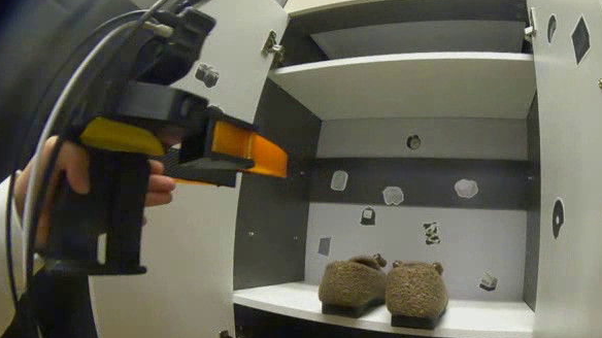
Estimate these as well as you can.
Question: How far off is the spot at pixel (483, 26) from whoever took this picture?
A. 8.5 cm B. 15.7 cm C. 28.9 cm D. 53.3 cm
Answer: D

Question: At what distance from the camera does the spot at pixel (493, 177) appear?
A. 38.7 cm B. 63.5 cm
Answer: B

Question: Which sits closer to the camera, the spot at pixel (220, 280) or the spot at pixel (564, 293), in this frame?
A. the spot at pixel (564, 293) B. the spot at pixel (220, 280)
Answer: A

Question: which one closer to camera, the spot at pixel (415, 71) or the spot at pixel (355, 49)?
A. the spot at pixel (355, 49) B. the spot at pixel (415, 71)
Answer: B

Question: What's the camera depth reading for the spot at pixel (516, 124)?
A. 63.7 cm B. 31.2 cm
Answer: A

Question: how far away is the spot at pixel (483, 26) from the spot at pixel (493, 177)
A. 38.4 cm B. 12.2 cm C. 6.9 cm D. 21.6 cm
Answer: A

